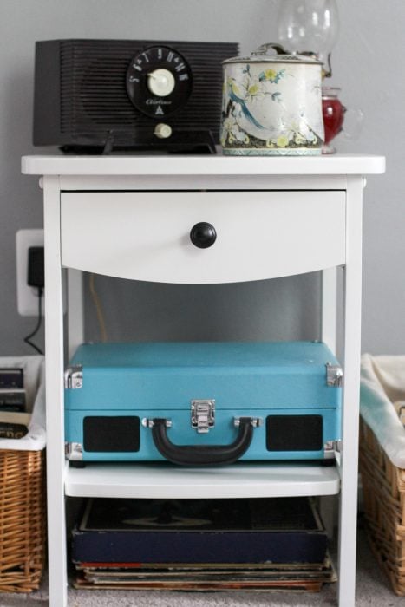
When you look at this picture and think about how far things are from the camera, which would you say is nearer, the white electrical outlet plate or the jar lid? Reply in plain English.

Between the jar lid and the white electrical outlet plate, the nearer to the camera turns out to be the jar lid.

